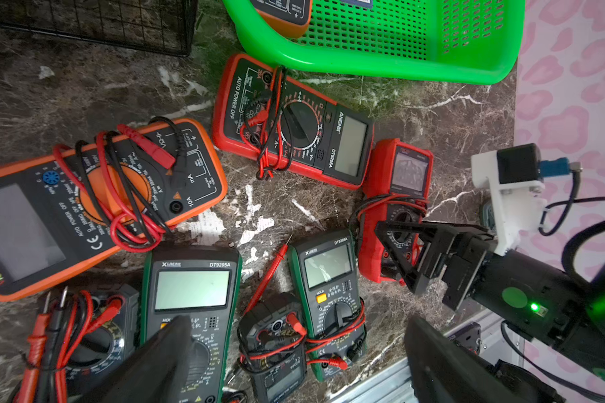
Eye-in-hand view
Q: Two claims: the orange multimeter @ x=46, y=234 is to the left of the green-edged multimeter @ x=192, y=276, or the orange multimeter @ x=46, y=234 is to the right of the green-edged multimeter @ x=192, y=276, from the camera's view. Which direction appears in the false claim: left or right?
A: Right
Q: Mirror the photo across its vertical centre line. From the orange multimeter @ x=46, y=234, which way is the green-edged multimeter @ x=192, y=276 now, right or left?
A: Left
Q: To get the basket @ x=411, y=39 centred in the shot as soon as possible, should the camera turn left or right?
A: Right
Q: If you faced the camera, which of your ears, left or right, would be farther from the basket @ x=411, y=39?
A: Right
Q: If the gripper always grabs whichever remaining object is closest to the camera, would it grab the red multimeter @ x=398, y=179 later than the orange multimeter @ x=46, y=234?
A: Yes
